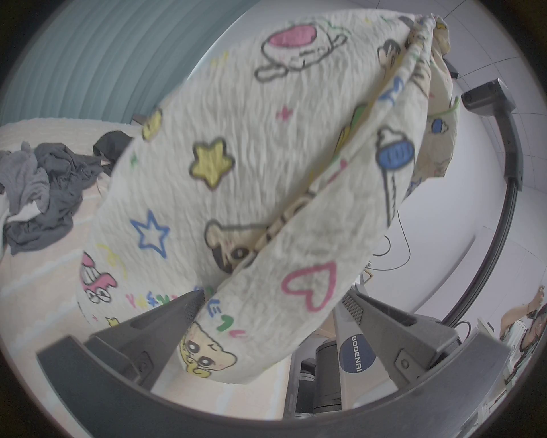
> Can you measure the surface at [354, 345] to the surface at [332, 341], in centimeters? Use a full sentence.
The segment joining the surface at [354, 345] and the surface at [332, 341] has a length of 11.2 centimeters.
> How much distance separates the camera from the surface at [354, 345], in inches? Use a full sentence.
The z-distance from the camera to the surface at [354, 345] is 8.3 inches.
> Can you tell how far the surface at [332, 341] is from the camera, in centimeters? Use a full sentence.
The depth of the surface at [332, 341] is 29.7 centimeters.
